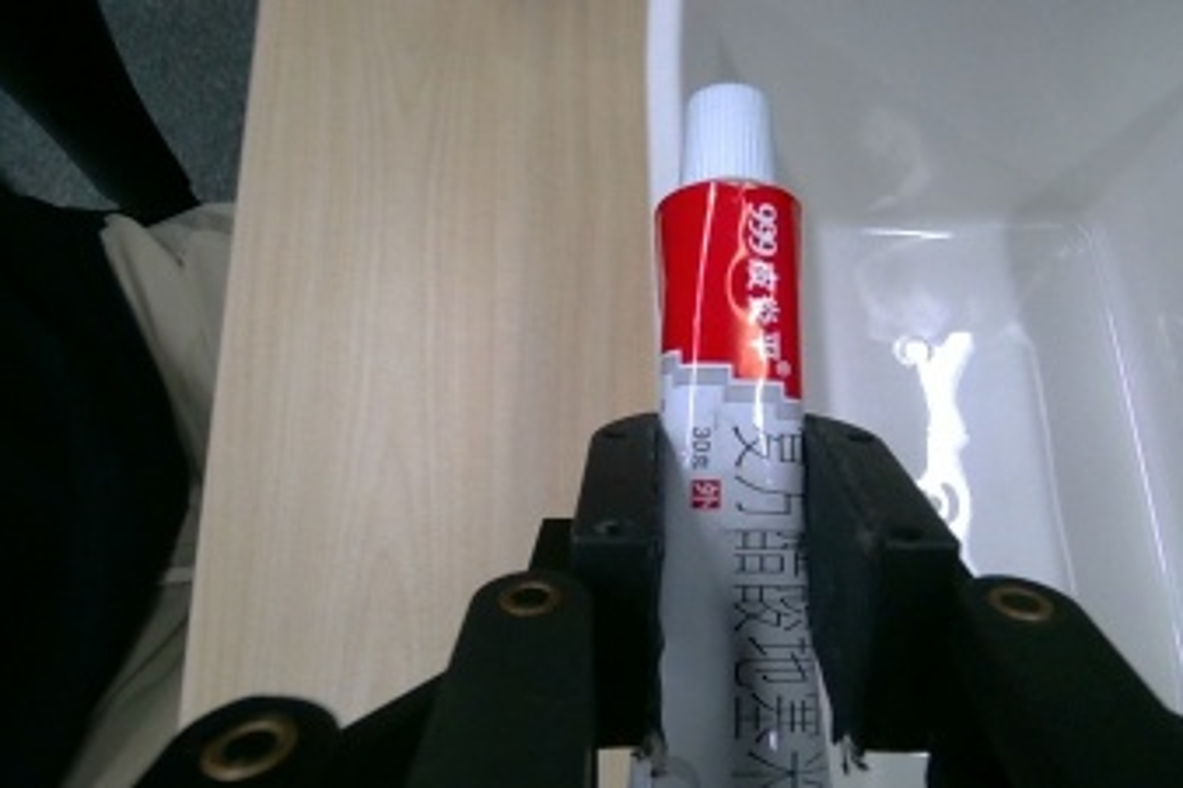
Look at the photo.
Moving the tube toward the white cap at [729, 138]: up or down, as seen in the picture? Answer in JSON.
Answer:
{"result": "up"}
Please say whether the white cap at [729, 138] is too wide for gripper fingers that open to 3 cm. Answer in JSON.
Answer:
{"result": false}
